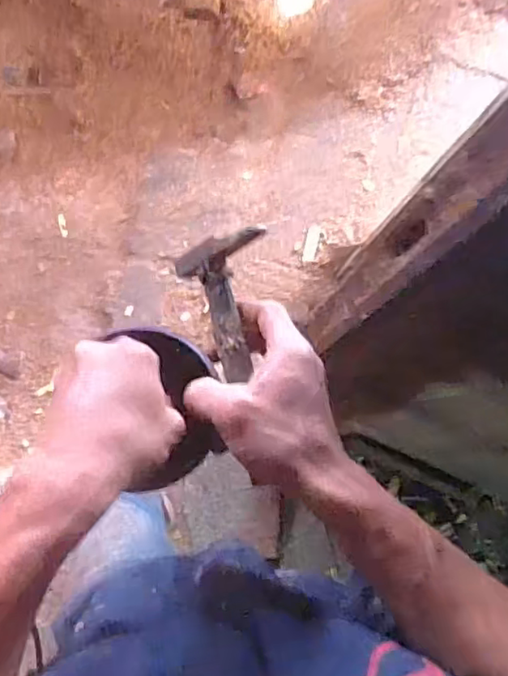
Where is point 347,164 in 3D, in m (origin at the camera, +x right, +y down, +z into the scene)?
(0.236, -0.440, 1.614)

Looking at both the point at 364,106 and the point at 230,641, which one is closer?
the point at 230,641

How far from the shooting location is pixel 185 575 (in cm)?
50.1

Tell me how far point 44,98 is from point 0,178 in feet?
0.81

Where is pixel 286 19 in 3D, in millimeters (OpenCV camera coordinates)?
(85, -867, 1736)

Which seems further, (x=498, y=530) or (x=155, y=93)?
(x=155, y=93)

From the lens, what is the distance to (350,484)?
1.175 ft

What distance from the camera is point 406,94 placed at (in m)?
1.68

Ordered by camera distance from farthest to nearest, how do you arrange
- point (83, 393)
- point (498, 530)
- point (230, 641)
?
point (498, 530) > point (230, 641) > point (83, 393)

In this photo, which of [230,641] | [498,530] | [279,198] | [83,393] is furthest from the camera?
[279,198]

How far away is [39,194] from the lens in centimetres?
151.9

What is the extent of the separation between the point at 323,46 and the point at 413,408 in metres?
1.04

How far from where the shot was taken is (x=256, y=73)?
5.477 ft

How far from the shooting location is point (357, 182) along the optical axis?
63.64 inches

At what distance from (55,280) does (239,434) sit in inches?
49.63

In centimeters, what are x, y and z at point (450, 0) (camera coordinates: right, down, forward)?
(53.0, -91.8, 176.7)

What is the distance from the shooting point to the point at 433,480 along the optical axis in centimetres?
128.0

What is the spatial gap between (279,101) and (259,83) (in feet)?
0.24

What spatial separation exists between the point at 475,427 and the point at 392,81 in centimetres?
95.5

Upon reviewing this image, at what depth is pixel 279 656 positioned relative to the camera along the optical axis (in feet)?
1.18

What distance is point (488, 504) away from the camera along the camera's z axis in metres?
1.31

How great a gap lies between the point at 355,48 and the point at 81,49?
730 mm

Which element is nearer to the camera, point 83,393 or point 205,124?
point 83,393
